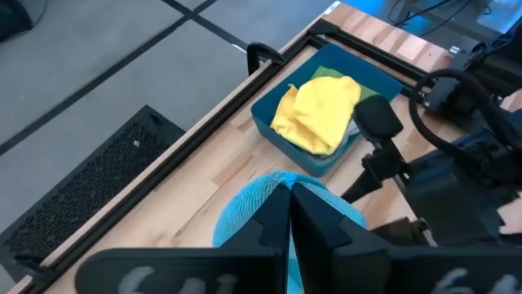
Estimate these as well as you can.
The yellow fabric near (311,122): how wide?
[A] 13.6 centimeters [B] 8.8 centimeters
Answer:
[A]
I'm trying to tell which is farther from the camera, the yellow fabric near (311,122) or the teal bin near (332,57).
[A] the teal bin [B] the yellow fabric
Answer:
[A]
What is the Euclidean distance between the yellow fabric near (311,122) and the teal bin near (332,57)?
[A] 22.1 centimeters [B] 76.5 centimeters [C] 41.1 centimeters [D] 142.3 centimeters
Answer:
[A]
